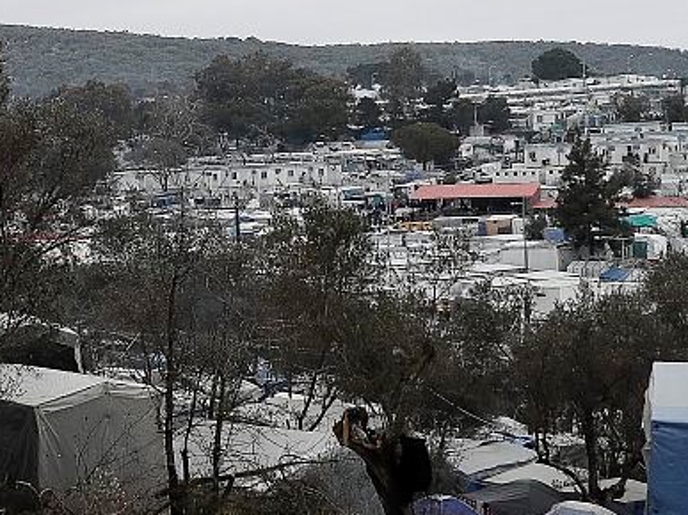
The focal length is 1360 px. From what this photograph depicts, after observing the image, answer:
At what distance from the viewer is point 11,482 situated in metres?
16.1

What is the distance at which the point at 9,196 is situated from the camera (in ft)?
53.7

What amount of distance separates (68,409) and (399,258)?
33.6 m

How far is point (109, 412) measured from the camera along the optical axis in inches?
703

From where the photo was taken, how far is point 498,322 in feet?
108

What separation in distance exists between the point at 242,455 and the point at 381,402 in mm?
3147

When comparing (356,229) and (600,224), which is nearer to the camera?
(356,229)

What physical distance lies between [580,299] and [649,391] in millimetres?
25535

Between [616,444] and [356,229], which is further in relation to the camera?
[616,444]

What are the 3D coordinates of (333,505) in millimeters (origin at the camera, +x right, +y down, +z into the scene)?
(-178, 3217, 18172)

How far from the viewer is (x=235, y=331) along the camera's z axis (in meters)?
20.2

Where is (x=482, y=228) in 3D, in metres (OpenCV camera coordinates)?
(6.84, -1.54, 72.12)

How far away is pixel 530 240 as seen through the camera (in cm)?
6386

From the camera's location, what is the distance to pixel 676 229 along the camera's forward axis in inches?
2562

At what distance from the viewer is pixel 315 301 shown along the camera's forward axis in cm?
2194

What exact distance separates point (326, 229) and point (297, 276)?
1.21m

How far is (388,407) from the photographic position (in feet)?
59.4

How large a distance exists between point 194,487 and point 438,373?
40.0ft

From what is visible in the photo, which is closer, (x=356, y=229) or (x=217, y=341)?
(x=217, y=341)

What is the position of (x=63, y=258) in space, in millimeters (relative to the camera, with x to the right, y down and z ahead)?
(-3641, 27, 17493)

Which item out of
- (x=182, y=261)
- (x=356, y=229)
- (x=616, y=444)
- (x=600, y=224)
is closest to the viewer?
(x=182, y=261)

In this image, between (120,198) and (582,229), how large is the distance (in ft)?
143

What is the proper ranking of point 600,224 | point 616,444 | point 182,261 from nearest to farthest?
1. point 182,261
2. point 616,444
3. point 600,224
